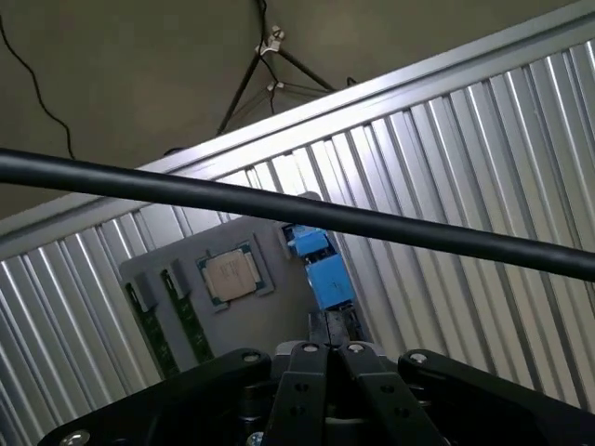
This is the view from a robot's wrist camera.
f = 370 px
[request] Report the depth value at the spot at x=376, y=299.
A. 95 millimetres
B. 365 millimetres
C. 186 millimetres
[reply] B
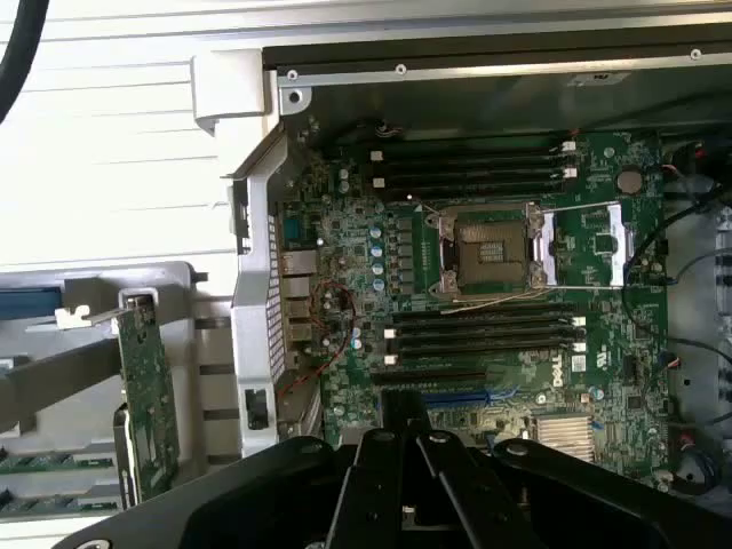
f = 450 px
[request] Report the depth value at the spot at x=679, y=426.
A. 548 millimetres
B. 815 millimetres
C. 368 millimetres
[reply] C
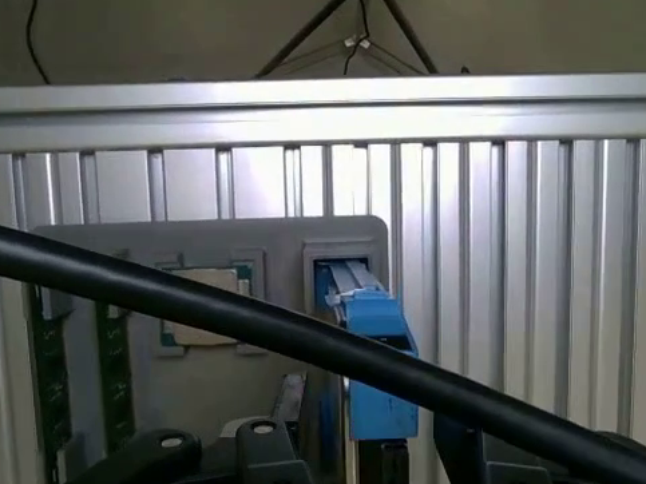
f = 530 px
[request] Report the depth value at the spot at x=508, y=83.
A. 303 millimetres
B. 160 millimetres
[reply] A
